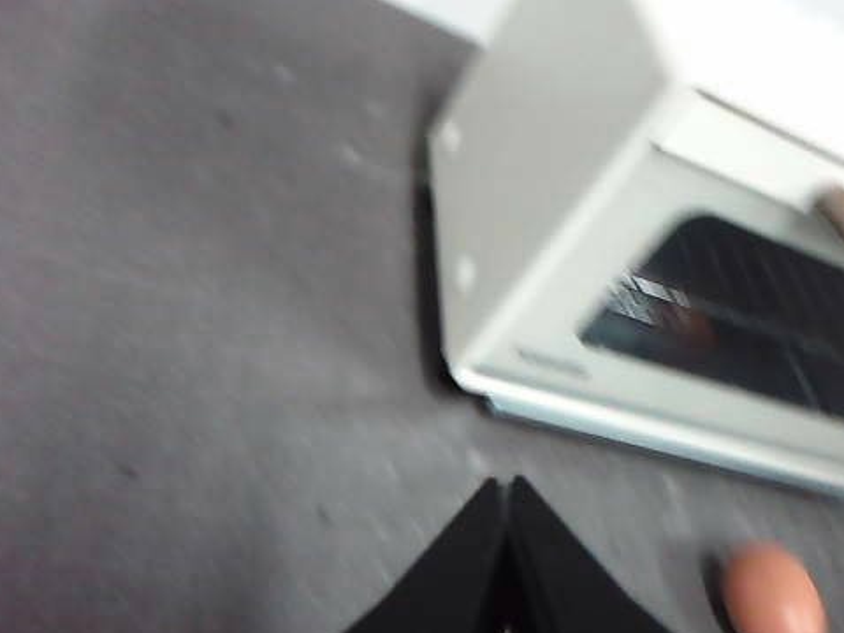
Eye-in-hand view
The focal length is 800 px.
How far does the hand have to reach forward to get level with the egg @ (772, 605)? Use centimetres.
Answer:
About 19.8 cm along the axis.
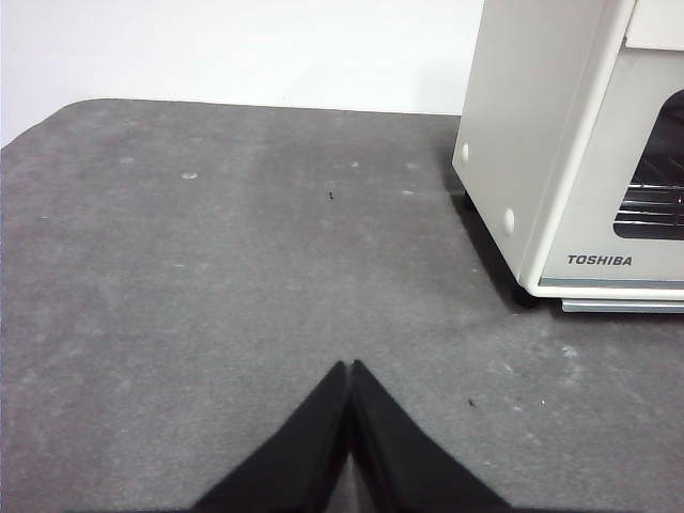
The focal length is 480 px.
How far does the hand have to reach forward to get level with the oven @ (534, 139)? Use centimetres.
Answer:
About 19.7 cm along the axis.
